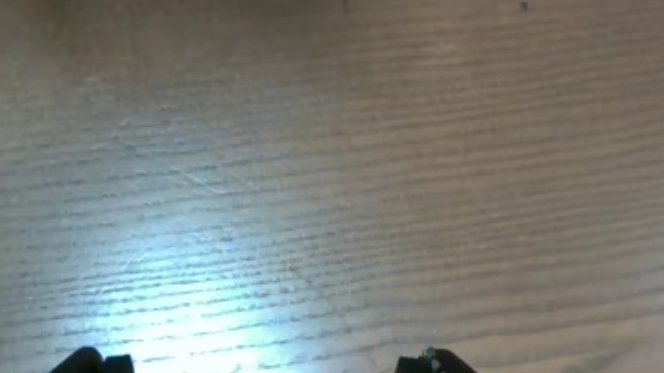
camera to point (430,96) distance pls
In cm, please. 20 cm
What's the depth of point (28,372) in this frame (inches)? 7 in
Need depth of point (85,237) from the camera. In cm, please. 18 cm
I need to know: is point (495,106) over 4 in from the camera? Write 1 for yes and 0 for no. 1
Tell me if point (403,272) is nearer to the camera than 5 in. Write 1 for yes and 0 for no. 0
